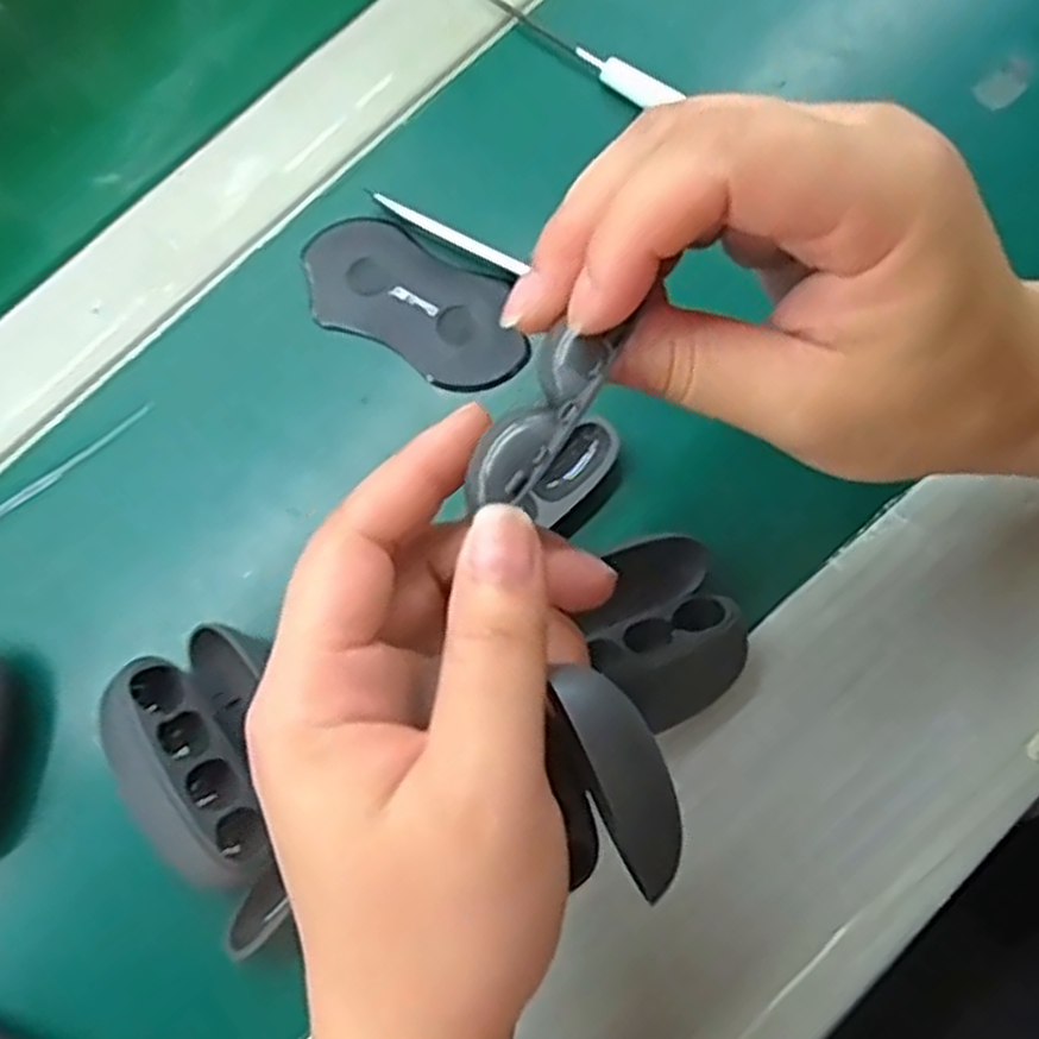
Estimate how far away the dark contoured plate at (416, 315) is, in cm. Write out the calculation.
Endpoints: (304, 248), (527, 363)
Actual span ~ 8.4 cm
Apparent span = sqrt((527 - 304)**2 + (363 - 248)**2) = 251 px
Focal length ~ 930 px
Depth = focal length * actual span / apparent span = 930 * 8.4 / 251 = 31.1 cm
